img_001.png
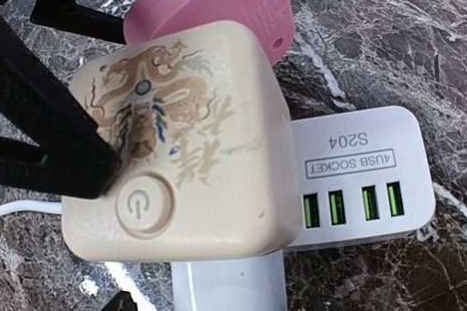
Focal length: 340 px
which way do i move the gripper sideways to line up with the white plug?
Right.

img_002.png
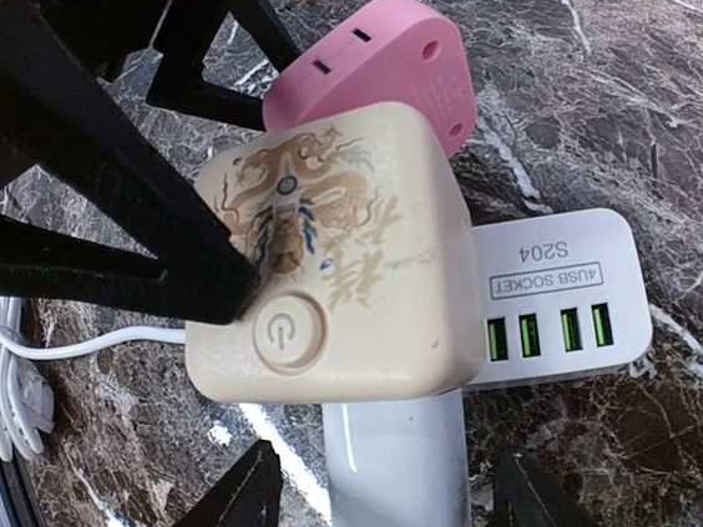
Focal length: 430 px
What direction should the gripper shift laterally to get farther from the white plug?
Left.

